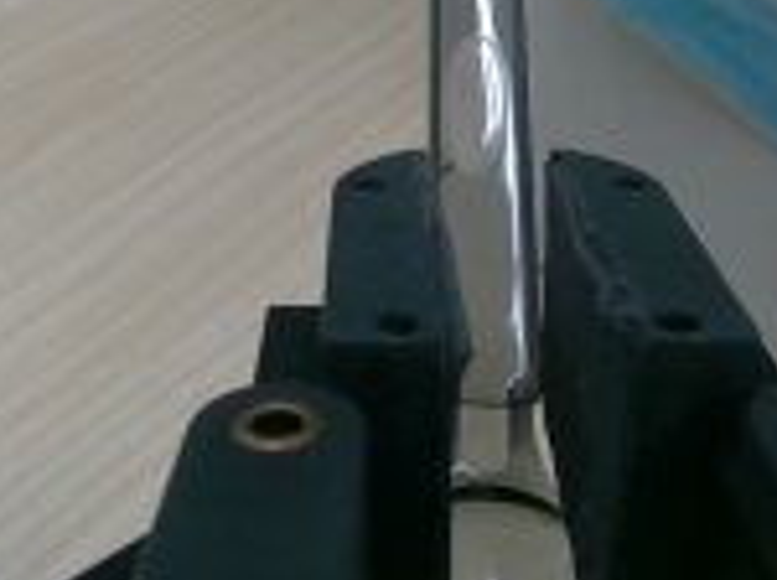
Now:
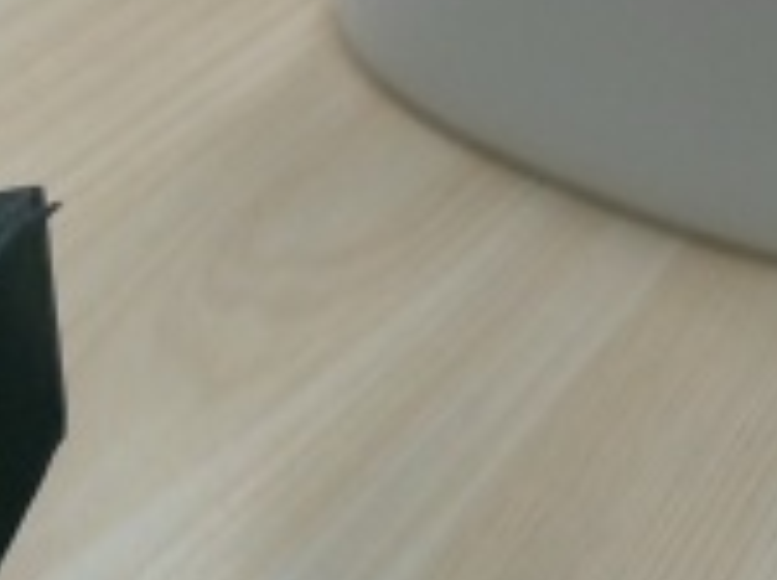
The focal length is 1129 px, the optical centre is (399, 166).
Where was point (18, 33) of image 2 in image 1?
[216, 195]
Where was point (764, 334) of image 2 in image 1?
out of view
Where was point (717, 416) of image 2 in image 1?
out of view
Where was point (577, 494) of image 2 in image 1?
out of view
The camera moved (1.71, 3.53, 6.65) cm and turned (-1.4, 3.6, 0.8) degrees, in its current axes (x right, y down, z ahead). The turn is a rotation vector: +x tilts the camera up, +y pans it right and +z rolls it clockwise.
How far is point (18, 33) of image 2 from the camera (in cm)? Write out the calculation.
Same point in image 1: (216, 195)
Lens distortion: small
With the camera's turn undone = (216, 195) rotated by (1.4, -3.6, -0.8) degrees = (143, 171)
Shift in y = 171 - 33 = 138 px
Pixels from centre = 171 - 166 = 5 px
Depth = (focal length × move down - pixels from centre × move ahead) / shift = (1129 × 3.53 - 5 × 6.65) / 138 = (3985.37 - 33.25) / 138 = 3952.12 / 138 = 28.6 cm
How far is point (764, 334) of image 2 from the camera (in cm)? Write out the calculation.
Same point in image 1: out of view, so can't triangulate
Estimated depth ≈ 24.6 cm
